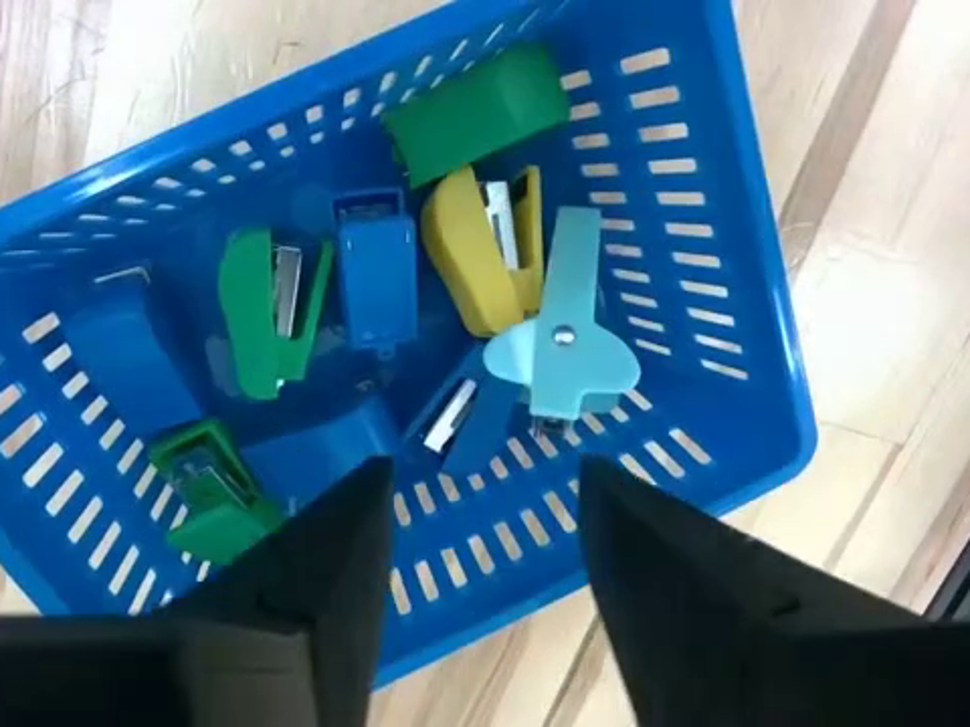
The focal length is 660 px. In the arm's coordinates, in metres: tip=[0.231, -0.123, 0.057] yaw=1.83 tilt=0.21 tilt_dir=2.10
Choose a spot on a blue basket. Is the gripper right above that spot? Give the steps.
Blue basket: pixel (750, 303)
Where the gripper would land: (418, 367)
Offset right in the image ~ 0.059 m
Offset up in the image ~ 0.024 m
Image right, in the arm's axes = (cos(yaw), sin(yaw)) = (cos(1.83), sin(1.83)) = (-0.256, 0.967)
Image up, in the arm's axes = (-sin(yaw), cos(yaw)) = (-0.967, -0.256)
Move = offset right * image right + offset up * image up = 0.059 * (-0.256, 0.967) + 0.024 * (-0.967, -0.256) = (-0.038, 0.051) m
New position = tip + move = (0.231, -0.123) + (-0.038, 0.051) = (0.193, -0.072) m
Distance to move = sqrt((-0.038)**2 + 0.051**2) = 0.064 m
Lined up (within 0.02 m)? 0.064 >= 0.02, so no
